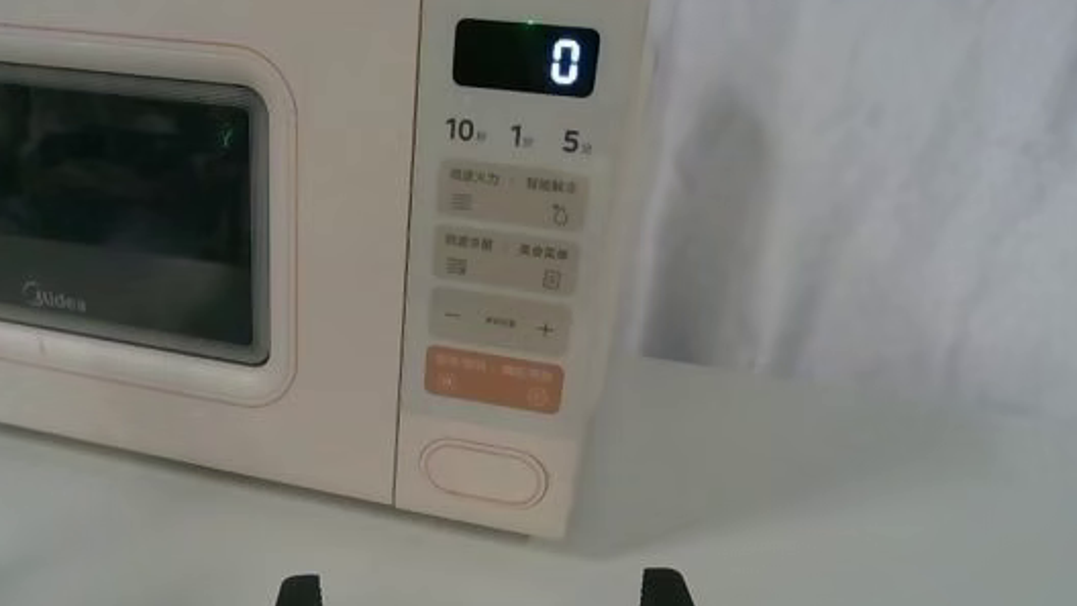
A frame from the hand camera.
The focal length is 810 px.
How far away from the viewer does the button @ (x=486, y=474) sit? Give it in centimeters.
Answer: 35.8 centimeters
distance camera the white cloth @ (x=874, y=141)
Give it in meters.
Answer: 0.593 meters
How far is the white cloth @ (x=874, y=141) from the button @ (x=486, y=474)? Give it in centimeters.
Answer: 43.3 centimeters
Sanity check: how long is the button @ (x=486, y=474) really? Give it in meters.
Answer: 0.056 meters
